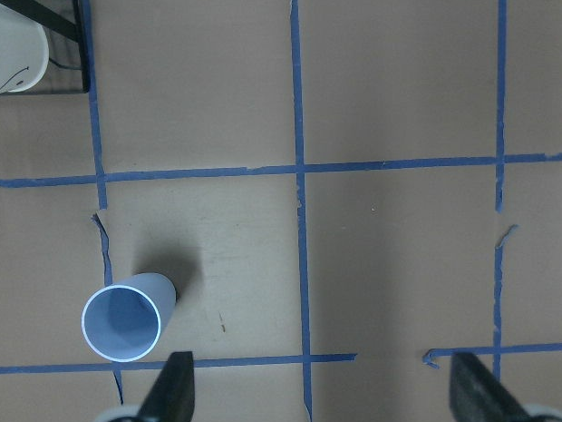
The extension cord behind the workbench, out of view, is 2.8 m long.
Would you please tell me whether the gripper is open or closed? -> The gripper is open, with its two fingers wide apart.
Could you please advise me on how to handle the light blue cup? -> Grip it gently by its sides so that it doesn't get squeezed or knocked over.
If I'm looking through this camera, how far away is the spot at (124,320)? In meters, please. Tell me briefly. -> The spot at (124,320) sits 0.493 m from the camera.
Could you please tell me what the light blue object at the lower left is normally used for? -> Holding drinks
Give me the range from the camera to the point at (311,165). In meters, please. Tell me briefly. -> The depth of the point at (311,165) is 0.507 m.
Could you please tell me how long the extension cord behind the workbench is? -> 2.8 m
